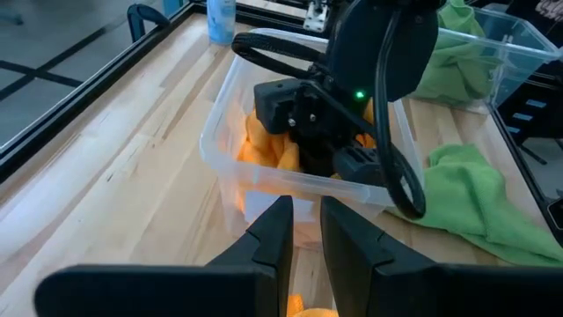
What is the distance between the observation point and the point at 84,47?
82.69 inches

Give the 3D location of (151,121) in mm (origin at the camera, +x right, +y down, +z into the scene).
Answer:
(-206, -62, 443)

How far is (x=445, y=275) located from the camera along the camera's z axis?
0.038 meters

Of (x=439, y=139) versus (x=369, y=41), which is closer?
(x=369, y=41)

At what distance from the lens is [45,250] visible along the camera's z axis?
0.294 m

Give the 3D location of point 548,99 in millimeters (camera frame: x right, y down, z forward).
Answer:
(675, -156, 718)

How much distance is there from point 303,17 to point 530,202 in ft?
2.190

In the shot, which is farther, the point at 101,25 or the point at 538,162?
the point at 101,25

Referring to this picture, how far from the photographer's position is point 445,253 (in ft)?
1.193

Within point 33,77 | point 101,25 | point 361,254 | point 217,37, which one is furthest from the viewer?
point 101,25

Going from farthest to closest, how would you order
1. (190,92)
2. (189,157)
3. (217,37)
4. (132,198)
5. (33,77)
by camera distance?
(33,77), (217,37), (190,92), (189,157), (132,198)

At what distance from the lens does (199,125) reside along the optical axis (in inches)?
17.81

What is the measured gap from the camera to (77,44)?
212.3cm

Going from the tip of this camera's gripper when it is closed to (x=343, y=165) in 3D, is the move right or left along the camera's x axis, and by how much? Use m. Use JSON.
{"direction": "right", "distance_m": 0.039}

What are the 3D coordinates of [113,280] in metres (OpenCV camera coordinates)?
(-0.020, 0.014, 0.034)

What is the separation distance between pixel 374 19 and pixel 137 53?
518 mm

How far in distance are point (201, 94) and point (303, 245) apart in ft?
1.058

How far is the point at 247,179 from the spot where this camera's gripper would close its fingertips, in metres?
0.120

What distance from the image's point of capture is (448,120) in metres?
0.569

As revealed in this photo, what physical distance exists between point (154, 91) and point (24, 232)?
0.280 metres

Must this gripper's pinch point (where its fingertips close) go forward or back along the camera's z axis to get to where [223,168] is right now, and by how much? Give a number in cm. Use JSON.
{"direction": "forward", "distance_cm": 11.3}

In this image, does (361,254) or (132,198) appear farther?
(132,198)

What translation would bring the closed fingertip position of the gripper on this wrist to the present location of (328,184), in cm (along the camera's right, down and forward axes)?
(2.4, -0.1, 11.0)

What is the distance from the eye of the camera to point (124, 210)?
0.337 m

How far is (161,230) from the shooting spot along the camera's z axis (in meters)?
0.330

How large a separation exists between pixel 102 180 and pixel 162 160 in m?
0.076

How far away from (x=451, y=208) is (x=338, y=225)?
1.176 feet
